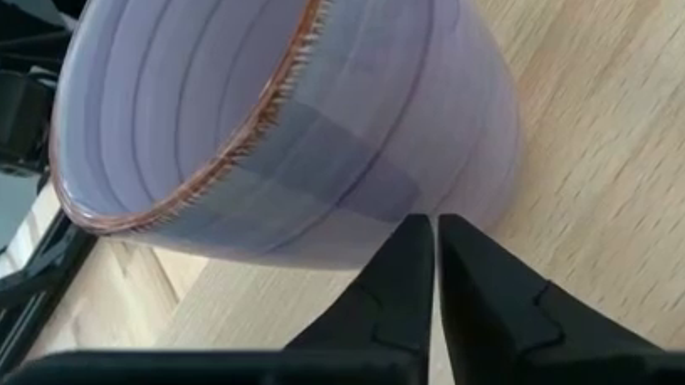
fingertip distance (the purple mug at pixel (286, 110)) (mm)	43
